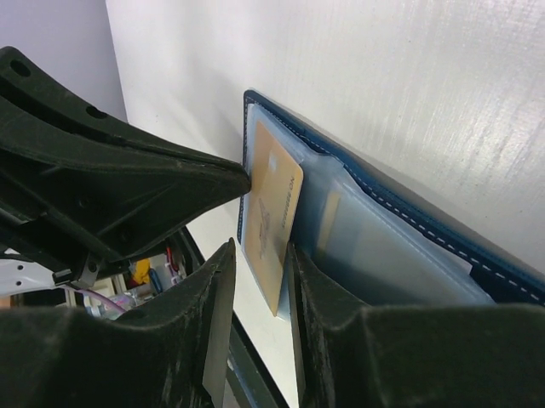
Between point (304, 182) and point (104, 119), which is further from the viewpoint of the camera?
point (104, 119)

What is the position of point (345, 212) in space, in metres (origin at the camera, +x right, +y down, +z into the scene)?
(0.025, 0.002, 0.117)

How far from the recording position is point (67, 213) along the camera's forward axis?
152 mm

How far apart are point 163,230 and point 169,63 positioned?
6.99 inches

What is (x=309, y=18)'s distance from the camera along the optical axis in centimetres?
12.1

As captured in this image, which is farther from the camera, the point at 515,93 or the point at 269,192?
the point at 269,192

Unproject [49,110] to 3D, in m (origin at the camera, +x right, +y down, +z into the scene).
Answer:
(-0.098, -0.041, 0.143)

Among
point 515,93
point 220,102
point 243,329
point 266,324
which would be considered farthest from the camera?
point 243,329

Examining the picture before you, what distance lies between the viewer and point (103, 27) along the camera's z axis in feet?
1.840

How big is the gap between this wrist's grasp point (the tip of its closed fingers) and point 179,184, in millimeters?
53

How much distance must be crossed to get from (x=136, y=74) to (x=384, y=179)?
41.8 centimetres

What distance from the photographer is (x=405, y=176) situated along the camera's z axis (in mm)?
102

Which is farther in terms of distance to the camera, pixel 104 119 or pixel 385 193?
pixel 104 119

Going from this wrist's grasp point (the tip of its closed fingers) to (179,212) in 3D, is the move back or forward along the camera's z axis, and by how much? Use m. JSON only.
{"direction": "forward", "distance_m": 0.030}

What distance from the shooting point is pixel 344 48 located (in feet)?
0.362

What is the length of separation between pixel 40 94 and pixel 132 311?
0.119 m

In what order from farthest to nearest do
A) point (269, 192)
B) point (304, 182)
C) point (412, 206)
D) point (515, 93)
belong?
point (269, 192)
point (304, 182)
point (412, 206)
point (515, 93)

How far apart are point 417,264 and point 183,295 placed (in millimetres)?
66

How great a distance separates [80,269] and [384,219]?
151 mm

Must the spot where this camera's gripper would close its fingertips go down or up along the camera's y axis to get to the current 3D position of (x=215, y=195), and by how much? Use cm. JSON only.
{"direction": "up", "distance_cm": 2.5}

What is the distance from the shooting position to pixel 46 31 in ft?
1.732

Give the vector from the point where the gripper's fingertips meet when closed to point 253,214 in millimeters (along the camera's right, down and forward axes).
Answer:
(-5, -15, 30)

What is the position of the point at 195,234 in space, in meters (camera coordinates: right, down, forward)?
(-0.087, 0.031, 0.368)

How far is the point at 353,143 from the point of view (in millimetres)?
118

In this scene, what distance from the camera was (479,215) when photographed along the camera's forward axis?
8.5 centimetres

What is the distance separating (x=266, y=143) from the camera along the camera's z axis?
151 millimetres
